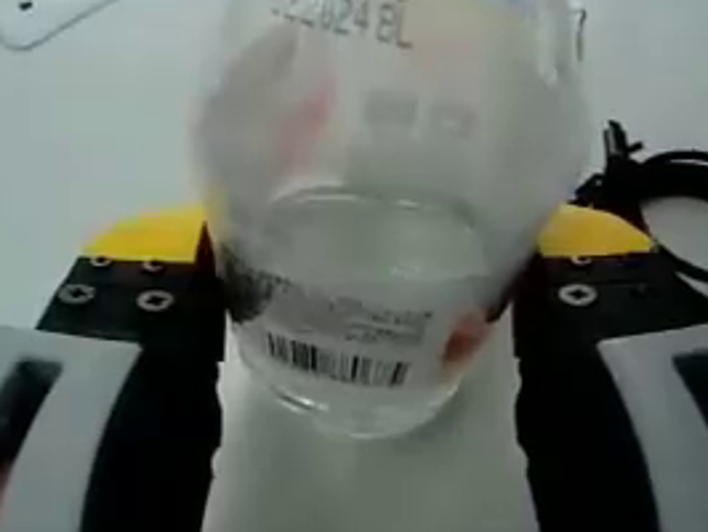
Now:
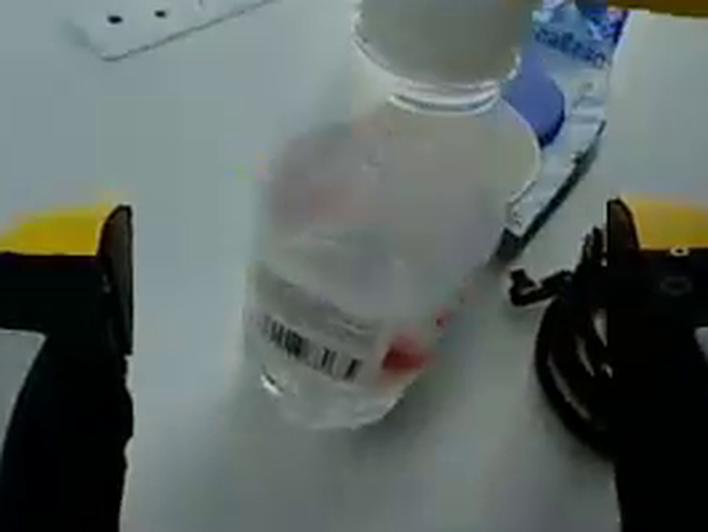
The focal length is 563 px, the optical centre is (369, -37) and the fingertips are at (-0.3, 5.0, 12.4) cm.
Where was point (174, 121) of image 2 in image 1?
[106, 98]
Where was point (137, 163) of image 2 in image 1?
[72, 153]
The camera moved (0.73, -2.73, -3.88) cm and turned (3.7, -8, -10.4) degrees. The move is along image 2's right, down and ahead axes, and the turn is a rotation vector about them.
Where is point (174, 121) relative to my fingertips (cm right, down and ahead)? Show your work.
Match in image 1: (106, 98)
Lens distortion: too large to triangulate
Depth: about 28.5 cm
Right of the camera: about -10.6 cm
Down from the camera: about 8.6 cm
From the fingertips = (right, down, depth) - fingertips = (-10.6, 8.6, 28.5) - (-0.3, 5.0, 12.4) = (-10.3, 3.6, 16.1) cm
If I closed now, would that point be between the fingertips? no
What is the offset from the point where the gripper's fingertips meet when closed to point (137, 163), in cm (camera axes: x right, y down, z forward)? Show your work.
Match in image 1: (72, 153)
Lens distortion: too large to triangulate
Depth: about 24.9 cm
Right of the camera: about -11.5 cm
Down from the camera: about 9.9 cm
From the fingertips = (right, down, depth) - fingertips = (-11.5, 9.9, 24.9) - (-0.3, 5.0, 12.4) = (-11.2, 4.9, 12.5) cm
If I closed now, would that point be between the fingertips? no
